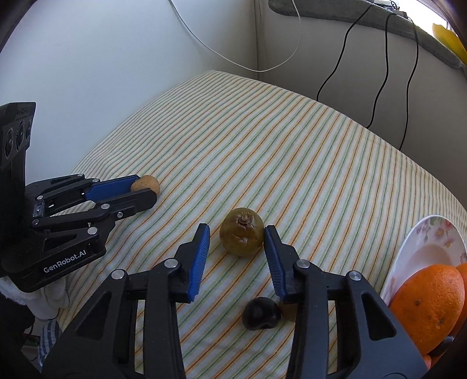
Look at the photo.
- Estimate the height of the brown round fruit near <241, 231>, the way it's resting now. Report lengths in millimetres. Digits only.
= 24
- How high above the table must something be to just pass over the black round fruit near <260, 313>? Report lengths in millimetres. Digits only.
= 20
